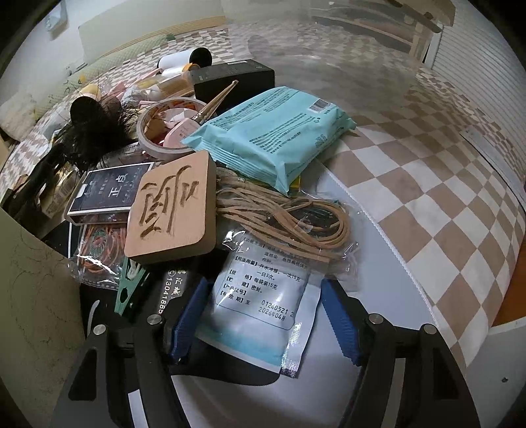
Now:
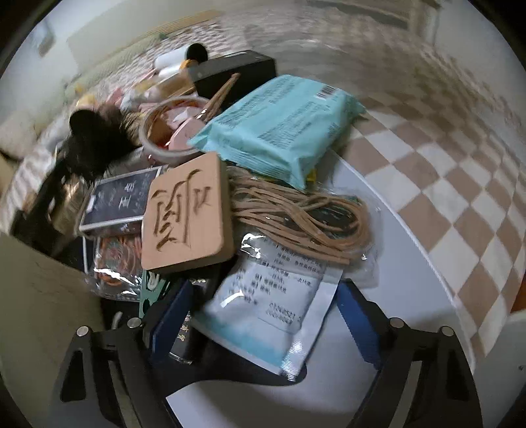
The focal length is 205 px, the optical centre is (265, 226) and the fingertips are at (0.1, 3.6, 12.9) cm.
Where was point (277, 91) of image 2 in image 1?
[272, 101]
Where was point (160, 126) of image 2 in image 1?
[157, 124]
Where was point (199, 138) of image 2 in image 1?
[193, 138]
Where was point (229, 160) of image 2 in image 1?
[219, 161]
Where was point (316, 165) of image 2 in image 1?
[301, 173]
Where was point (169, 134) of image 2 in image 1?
[165, 132]
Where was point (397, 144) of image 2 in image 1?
[383, 159]
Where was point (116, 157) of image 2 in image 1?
[111, 149]
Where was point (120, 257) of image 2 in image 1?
[104, 246]
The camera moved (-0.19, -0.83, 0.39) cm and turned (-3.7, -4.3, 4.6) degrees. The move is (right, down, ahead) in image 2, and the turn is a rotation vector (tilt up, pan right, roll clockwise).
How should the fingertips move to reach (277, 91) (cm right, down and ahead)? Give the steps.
In image 1: (272, 101)
Lens distortion: too large to triangulate
Depth ~ 16.5 cm
Right of the camera ~ 1.1 cm
Down from the camera ~ -12.9 cm
From the fingertips = (right, down, depth) - fingertips = (1.1, -12.9, 16.5) - (0.1, 3.6, 12.9) = (1.0, -16.5, 3.6) cm
Is that point where the fingertips would close? no
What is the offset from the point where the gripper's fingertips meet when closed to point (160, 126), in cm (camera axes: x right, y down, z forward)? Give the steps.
In image 1: (157, 124)
Lens distortion: too large to triangulate
Depth ~ 18.7 cm
Right of the camera ~ -11.8 cm
Down from the camera ~ -11.2 cm
From the fingertips = (right, down, depth) - fingertips = (-11.8, -11.2, 18.7) - (0.1, 3.6, 12.9) = (-11.9, -14.8, 5.8) cm
Is that point where the fingertips would close? no
